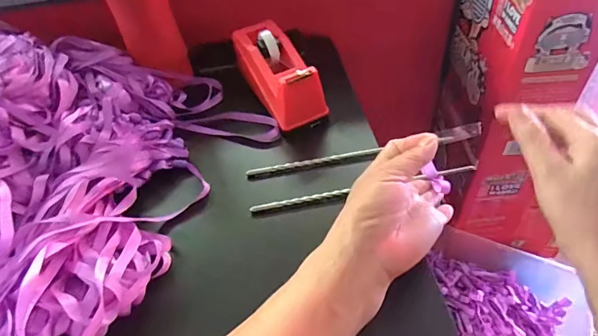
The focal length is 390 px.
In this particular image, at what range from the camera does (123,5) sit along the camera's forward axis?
469mm

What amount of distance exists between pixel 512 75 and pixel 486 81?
0.213ft

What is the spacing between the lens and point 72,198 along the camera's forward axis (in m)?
0.372

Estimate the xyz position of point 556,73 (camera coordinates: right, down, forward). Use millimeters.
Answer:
(327, -121, 501)

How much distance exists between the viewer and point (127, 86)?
0.479 metres

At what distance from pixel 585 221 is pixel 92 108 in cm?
48.3

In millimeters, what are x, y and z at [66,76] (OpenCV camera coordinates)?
(-270, -106, 459)

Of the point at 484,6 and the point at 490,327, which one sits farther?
the point at 490,327

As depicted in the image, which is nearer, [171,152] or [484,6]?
[171,152]

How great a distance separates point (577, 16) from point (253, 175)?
404 mm

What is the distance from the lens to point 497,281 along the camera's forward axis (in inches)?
29.27

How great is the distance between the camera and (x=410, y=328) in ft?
0.986

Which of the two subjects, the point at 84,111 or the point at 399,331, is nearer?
the point at 399,331

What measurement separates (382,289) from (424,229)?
0.196 feet

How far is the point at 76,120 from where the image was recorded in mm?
432

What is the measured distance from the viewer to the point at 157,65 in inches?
20.91

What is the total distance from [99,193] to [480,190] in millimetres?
581

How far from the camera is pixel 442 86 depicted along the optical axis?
75.9 cm

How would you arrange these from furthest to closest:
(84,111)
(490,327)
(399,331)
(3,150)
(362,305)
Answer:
1. (490,327)
2. (84,111)
3. (3,150)
4. (399,331)
5. (362,305)

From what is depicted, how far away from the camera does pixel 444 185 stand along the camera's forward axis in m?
0.375

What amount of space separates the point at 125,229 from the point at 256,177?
0.137 meters

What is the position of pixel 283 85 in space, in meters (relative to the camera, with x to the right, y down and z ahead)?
(-0.016, -0.090, 0.427)

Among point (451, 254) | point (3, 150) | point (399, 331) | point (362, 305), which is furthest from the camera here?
point (451, 254)
